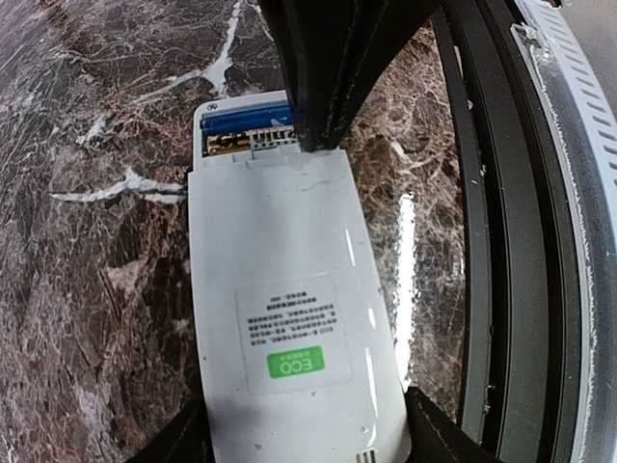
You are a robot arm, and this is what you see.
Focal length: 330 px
- claw tip to the blue battery at (246, 122) distance: 4 inches
